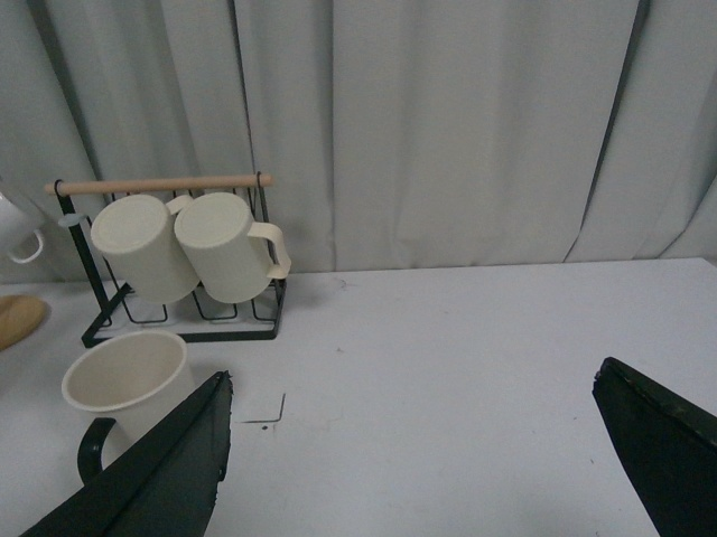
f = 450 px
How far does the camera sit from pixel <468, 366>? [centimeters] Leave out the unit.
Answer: 47.7
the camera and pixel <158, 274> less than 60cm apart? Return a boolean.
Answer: true
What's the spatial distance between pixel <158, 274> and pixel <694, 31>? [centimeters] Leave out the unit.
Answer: 60.2
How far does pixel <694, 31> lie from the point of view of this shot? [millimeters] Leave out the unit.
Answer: 458
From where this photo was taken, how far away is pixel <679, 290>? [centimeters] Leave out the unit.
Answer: 59.7
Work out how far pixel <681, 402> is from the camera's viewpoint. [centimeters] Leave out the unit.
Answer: 8.1
